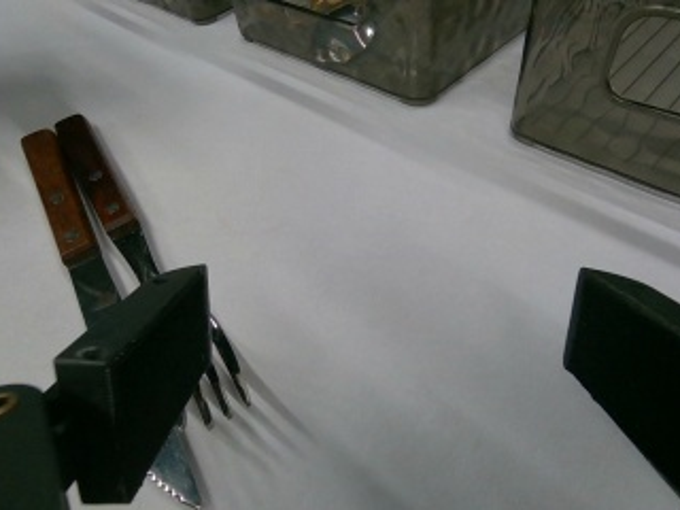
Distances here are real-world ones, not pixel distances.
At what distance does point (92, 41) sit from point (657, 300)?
37.2 cm

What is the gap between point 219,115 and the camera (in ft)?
0.788

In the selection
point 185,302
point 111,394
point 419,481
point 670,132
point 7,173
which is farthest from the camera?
point 7,173

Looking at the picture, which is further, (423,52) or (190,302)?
(423,52)

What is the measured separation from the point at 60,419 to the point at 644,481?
0.416ft

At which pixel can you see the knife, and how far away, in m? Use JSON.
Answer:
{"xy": [175, 474], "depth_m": 0.124}

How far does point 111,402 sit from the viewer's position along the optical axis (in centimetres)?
6.2

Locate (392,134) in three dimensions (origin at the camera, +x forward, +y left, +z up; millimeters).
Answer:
(212, -24, 55)

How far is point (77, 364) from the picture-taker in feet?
0.201

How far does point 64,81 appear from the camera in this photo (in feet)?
0.946

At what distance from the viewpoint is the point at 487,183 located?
186 mm

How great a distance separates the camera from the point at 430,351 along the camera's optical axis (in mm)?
140

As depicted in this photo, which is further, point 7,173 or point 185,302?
point 7,173

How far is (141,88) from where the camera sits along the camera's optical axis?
27.0 cm

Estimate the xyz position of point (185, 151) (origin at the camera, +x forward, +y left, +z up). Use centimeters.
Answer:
(22.2, 7.4, 5.0)

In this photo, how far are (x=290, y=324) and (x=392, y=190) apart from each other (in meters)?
0.072

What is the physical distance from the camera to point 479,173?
190 millimetres

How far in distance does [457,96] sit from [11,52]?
1.035 feet
